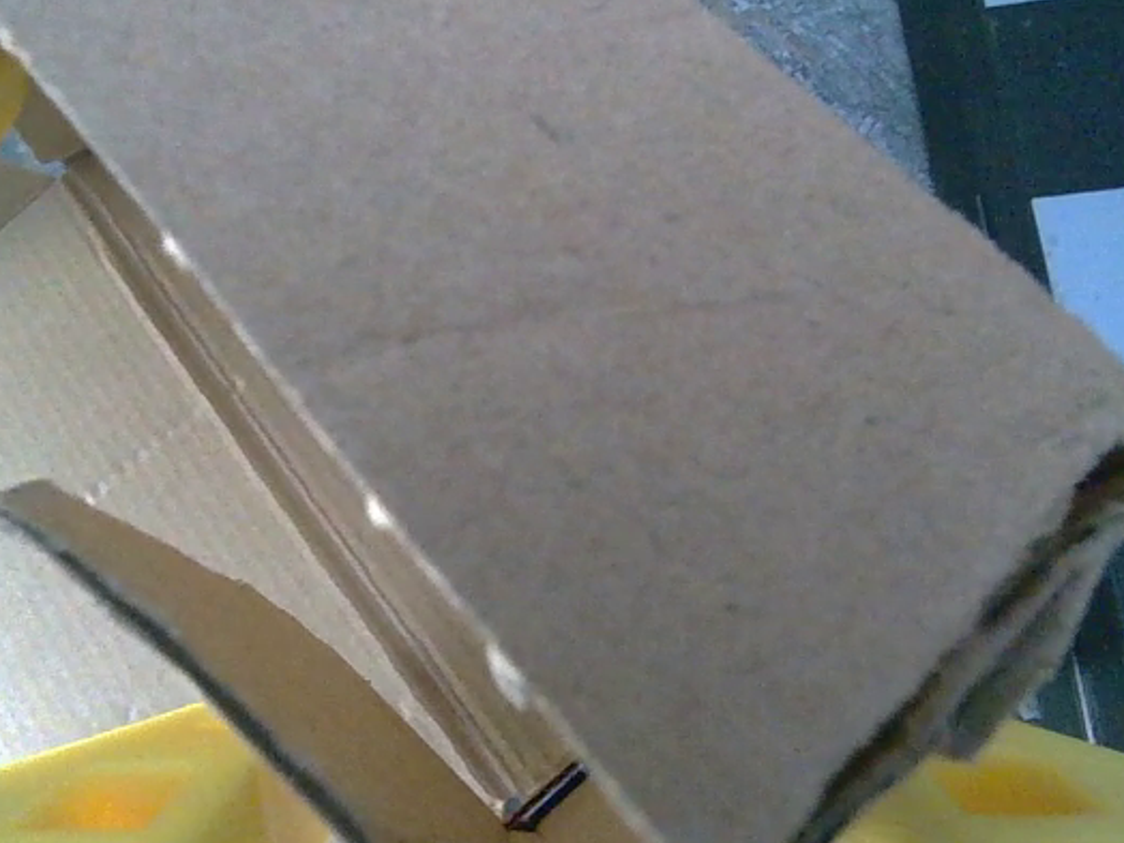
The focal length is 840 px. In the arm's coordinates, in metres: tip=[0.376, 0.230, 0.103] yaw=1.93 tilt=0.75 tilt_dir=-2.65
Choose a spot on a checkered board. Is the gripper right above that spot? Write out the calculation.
Checkered board: pixel (1065, 3)
Spot straight below the gripper: (606, 685)
Error right in the picture ≈ 0.093 m
Error up in the picture ≈ 0.119 m
Picture right, in the arm's axes = (cos(yaw), sin(yaw)) = (cos(1.93), sin(1.93)) = (-0.352, 0.936)
Picture up, in the arm's axes = (-sin(yaw), cos(yaw)) = (-0.936, -0.352)
Move = error right × picture right + error up × picture up = 0.093 × (-0.352, 0.936) + 0.119 × (-0.936, -0.352) = (-0.144, 0.045) m
Target = tip + move = (0.376, 0.230) + (-0.144, 0.045) = (0.232, 0.275) m
Length of the move = √((-0.144)² + 0.045²) = 0.151 m
Lined up (within 0.02 m)? 0.151 ≥ 0.02, so no
